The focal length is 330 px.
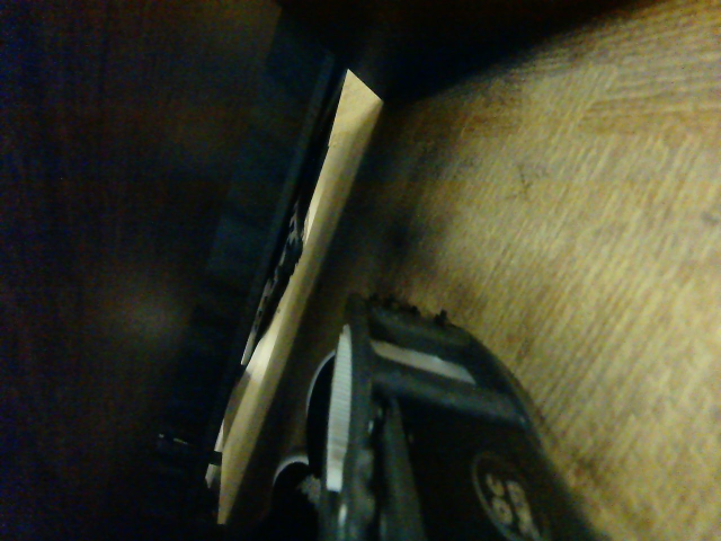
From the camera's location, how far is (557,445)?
0.219 ft

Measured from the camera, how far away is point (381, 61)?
0.202 metres

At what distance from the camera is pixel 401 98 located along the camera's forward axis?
8.74 inches

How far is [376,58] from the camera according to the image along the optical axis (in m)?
0.203

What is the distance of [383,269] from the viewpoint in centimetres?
16.6

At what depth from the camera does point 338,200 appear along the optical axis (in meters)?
0.295

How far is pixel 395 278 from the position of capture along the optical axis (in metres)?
0.150

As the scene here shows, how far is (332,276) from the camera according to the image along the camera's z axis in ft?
0.791

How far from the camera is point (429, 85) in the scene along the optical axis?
18.6cm
